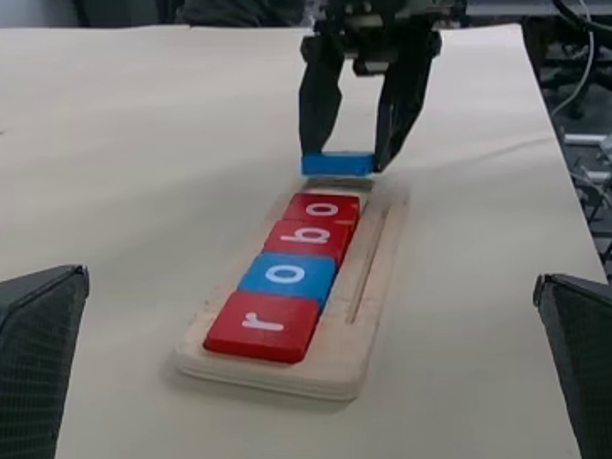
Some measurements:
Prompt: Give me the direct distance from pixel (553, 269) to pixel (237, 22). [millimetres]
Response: 705 millimetres

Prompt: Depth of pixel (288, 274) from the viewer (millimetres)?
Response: 233 millimetres

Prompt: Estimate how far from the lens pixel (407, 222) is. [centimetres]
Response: 29.9 centimetres

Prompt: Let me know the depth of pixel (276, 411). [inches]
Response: 7.3 inches

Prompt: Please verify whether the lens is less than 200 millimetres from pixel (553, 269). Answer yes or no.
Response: no

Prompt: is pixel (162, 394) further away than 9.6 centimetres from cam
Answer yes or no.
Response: yes

